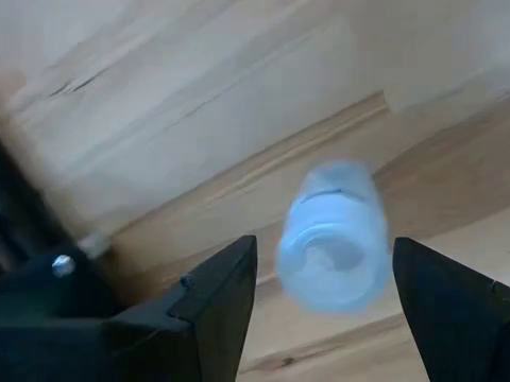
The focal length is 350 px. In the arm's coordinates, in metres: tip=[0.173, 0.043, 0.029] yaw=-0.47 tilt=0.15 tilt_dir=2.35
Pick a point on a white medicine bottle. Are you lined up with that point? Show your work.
White medicine bottle: pixel (330, 239)
Where the gripper would land: (332, 253)
Error right in the picture ~ 0.000 m
Error up in the picture ~ 0.008 m
Picture right, in the arm's axes = (cos(yaw), sin(yaw)) = (cos(-0.47), sin(-0.47)) = (0.892, -0.453)
Picture up, in the arm's axes = (-sin(yaw), cos(yaw)) = (0.453, 0.892)
Move = error right * picture right + error up * picture up = 0.000 * (0.892, -0.453) + 0.008 * (0.453, 0.892) = (0.004, 0.007) m
Target = tip + move = (0.173, 0.043) + (0.004, 0.007) = (0.177, 0.050) m
Length of the move = sqrt(0.004**2 + 0.007**2) = 0.008 m
Lined up (within 0.02 m)? 0.008 < 0.02, so yes
